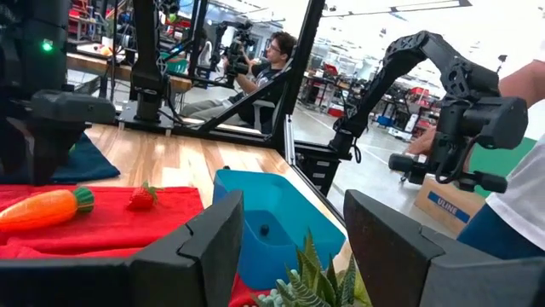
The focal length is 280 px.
What's the 3D distance point (146, 19) to point (425, 211)? Roughly is fine.
approximately 132 in

what is distance of point (146, 19) to the camera
Roughly is fine.
approximately 22 in

How far from the camera would you say point (375, 206) is? Roughly is fine.
approximately 3 in

how far away is point (328, 84) from the camera in this shot
Roughly is fine.
approximately 177 in

Quick one: depth of point (361, 243)? Roughly is fine.
approximately 4 in

What depth would a depth sensor at the camera report for point (425, 211)? Roughly is fine.
approximately 122 in

